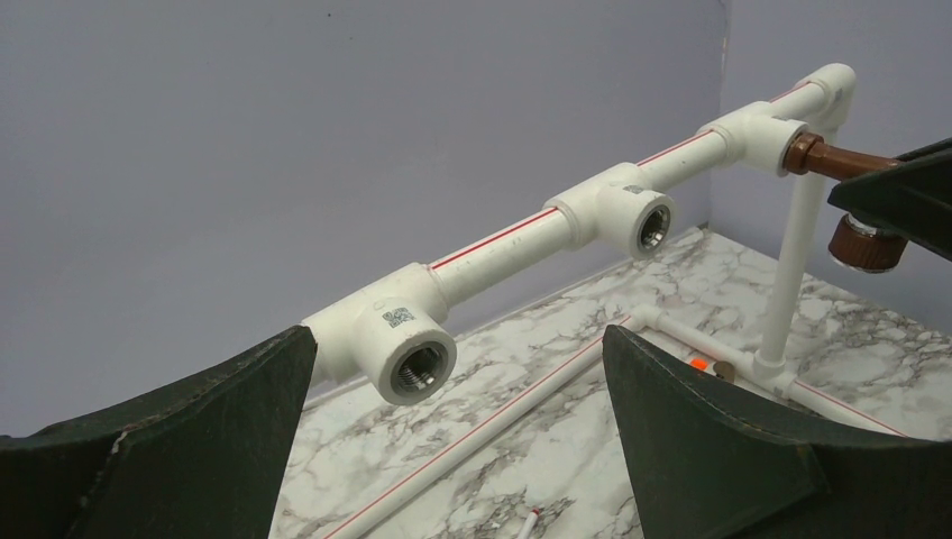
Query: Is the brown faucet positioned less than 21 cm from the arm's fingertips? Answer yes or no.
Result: no
